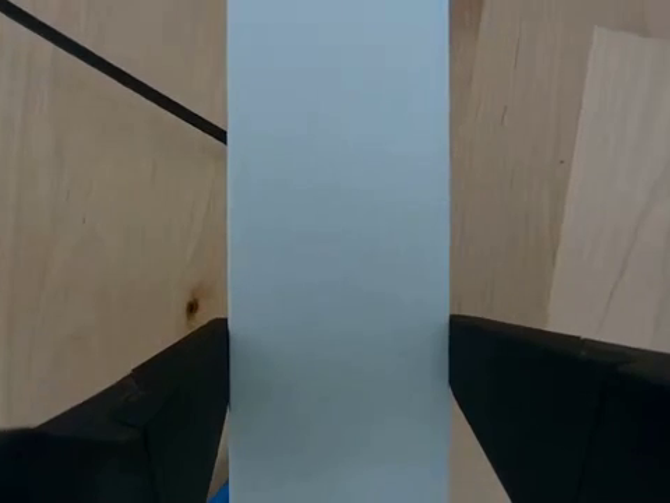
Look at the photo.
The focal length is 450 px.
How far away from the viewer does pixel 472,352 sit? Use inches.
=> ~3.8 inches
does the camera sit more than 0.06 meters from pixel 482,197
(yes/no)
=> yes
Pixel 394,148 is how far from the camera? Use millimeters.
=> ~107 millimeters
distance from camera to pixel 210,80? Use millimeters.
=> ~141 millimeters
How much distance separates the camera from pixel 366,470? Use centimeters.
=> ~10.6 centimeters
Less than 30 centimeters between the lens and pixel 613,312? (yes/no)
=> yes
